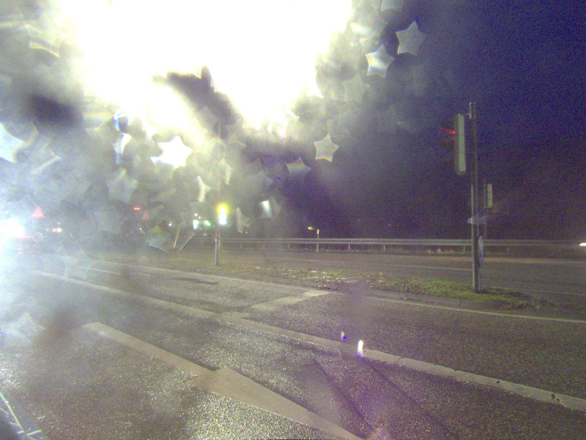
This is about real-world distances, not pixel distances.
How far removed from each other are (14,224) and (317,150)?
30022 mm

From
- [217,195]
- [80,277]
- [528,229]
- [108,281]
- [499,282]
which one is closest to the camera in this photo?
[499,282]

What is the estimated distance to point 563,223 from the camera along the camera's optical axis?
2487 cm

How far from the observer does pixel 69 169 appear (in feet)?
87.6

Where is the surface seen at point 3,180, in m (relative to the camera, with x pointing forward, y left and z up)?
(24.60, 19.42, 2.59)

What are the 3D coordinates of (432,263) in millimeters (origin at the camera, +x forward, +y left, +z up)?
(13534, -5184, -1576)

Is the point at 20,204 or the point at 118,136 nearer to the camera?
the point at 118,136

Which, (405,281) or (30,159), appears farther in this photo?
(30,159)

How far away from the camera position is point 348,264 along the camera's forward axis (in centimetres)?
1367

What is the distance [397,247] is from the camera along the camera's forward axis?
69.7 ft

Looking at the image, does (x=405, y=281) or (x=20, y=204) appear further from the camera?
(x=20, y=204)

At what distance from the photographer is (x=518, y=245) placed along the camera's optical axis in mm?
17737

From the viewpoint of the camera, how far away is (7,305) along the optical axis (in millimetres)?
6988

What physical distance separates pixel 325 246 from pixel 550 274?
15.8 metres

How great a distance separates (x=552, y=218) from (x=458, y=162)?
2297cm

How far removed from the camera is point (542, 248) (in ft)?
66.2

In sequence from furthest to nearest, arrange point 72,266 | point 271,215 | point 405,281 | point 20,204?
1. point 271,215
2. point 20,204
3. point 72,266
4. point 405,281

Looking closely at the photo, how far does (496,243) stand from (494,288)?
12411 mm

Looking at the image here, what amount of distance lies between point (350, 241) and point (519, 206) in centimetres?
1269

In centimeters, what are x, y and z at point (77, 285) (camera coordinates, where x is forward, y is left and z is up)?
(936, 550, -162)

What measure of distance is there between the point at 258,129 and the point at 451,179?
6.22 metres

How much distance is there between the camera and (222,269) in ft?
37.1

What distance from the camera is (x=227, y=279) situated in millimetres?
10040
